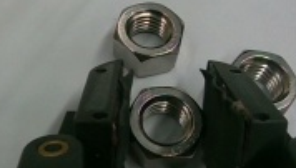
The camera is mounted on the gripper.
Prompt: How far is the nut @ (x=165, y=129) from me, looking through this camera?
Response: 10.0 cm.

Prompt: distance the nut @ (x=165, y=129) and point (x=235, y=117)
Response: 2.9 cm.

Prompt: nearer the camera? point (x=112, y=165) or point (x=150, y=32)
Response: Point (x=112, y=165).

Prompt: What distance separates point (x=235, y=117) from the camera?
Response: 7.4 cm.

